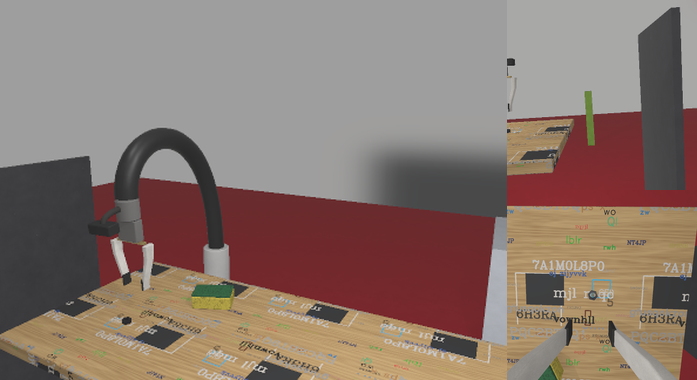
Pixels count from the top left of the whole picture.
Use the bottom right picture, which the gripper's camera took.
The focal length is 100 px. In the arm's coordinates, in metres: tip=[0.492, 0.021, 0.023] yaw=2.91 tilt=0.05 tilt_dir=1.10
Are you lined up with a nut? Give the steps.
Nut: pixel (591, 298)
Going straight down, the gripper lands at: (591, 310)
Offset right in the picture ≈ 0.001 m
Offset up in the picture ≈ 0.030 m
Picture right, in the arm's axes = (cos(yaw), sin(yaw)) = (cos(2.91), sin(2.91)) = (-0.973, 0.230)
Picture up, in the arm's axes = (-sin(yaw), cos(yaw)) = (-0.230, -0.973)
Move = offset right * picture right + offset up * picture up = 0.001 * (-0.973, 0.230) + 0.030 * (-0.230, -0.973) = (-0.008, -0.029) m
Goal = tip + move = (0.492, 0.021) + (-0.008, -0.029) = (0.484, -0.008) m
Distance to move = sqrt((-0.008)^2 + (-0.029)^2) = 0.030 m
Lined up (within 0.02 m)? 0.030 >= 0.02, so no
